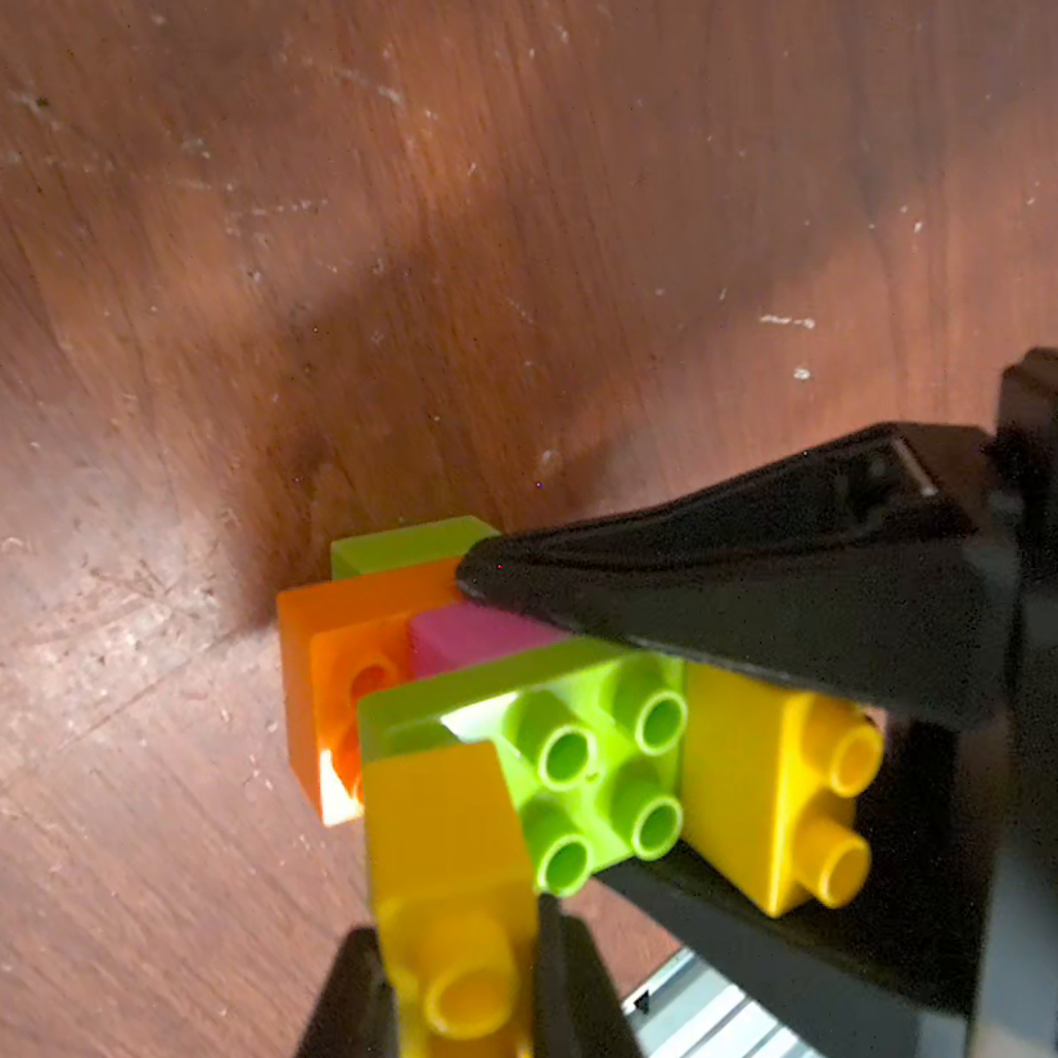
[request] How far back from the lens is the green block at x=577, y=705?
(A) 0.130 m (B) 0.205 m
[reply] (A)
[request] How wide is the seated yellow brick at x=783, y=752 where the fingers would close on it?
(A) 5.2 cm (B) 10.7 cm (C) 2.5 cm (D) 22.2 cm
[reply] (C)
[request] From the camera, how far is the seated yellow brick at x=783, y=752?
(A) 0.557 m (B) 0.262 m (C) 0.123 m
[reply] (C)
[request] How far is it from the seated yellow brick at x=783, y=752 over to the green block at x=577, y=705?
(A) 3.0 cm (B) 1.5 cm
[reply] (A)
